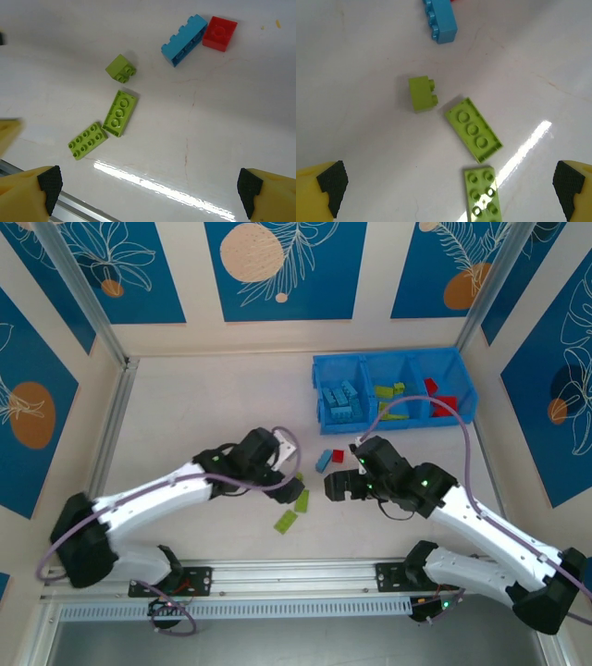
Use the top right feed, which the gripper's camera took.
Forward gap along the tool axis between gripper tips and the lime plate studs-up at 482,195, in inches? 3.0 in
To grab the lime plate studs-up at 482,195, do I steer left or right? right
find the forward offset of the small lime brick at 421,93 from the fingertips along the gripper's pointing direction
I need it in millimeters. 111 mm
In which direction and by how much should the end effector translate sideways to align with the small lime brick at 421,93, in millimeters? left by 25 mm
